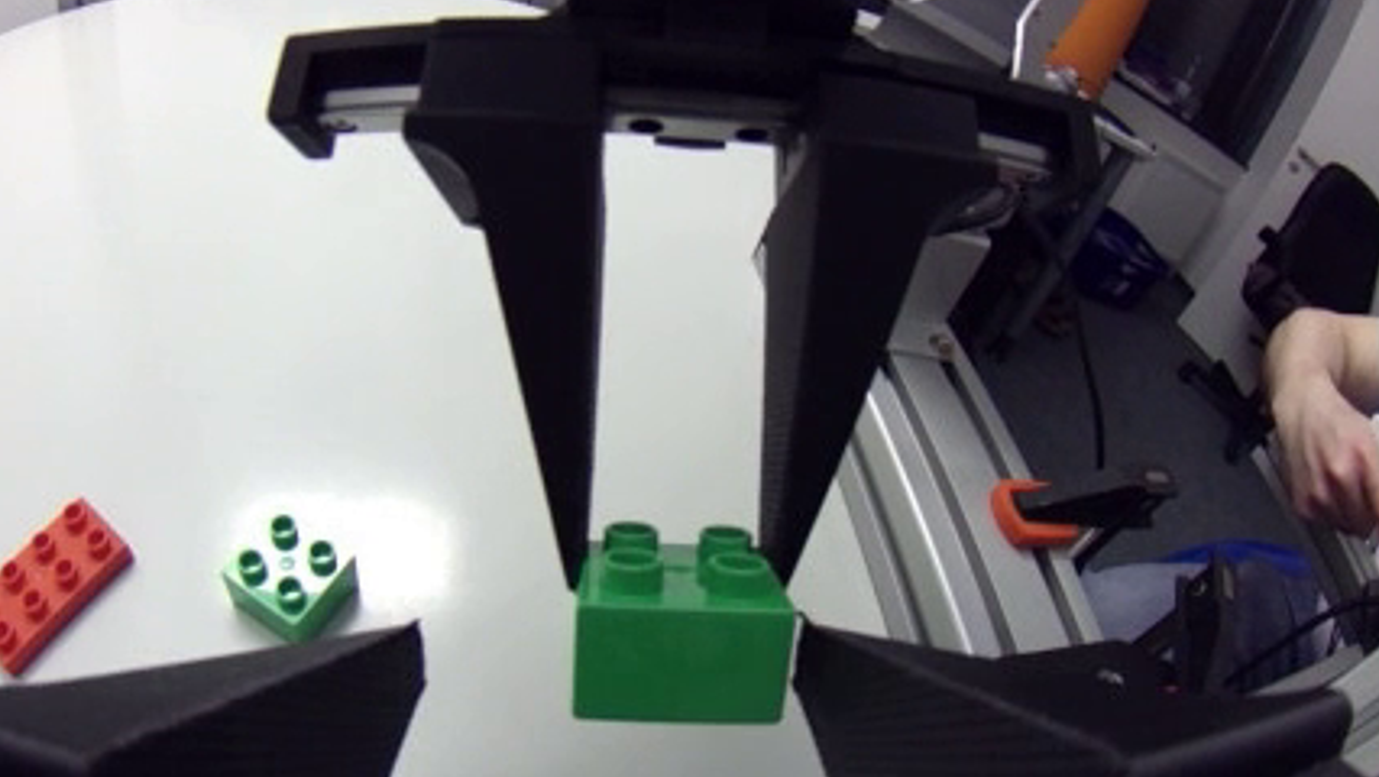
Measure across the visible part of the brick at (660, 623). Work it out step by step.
Real size ≈ 3.0 cm
Edge pixels: (577, 620), (794, 628)
Apparent size = √((794 − 577)² + (628 − 620)²) = 217 px
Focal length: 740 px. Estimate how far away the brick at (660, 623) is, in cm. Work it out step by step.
Distance from the camera = focal length × real size / apparent size = 740 × 3.0 / 217 = 10.2 cm
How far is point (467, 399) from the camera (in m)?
0.295
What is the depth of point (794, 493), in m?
0.114
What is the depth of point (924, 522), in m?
0.252
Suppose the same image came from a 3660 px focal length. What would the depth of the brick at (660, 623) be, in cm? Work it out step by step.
Distance from the camera = focal length × real size / apparent size = 3660 × 3.0 / 217 = 50.6 cm
